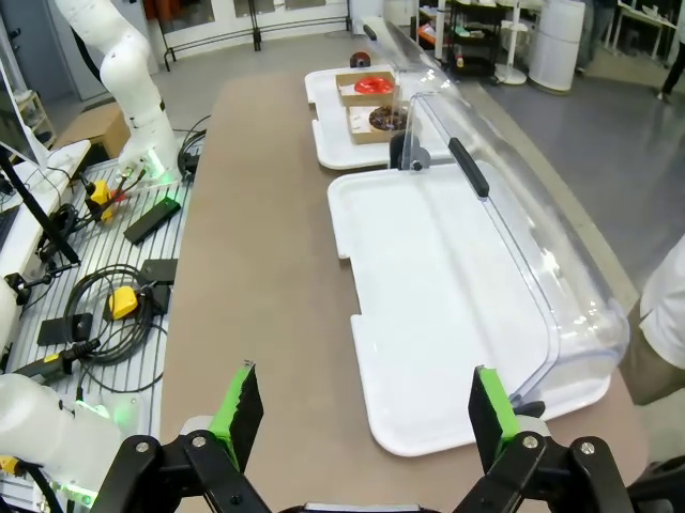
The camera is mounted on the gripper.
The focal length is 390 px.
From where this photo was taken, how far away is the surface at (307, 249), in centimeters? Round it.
58

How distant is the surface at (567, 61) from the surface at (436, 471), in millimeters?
3445

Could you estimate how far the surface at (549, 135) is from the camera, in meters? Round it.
2.22

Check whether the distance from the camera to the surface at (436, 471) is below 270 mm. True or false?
False

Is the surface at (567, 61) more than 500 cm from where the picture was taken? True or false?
False

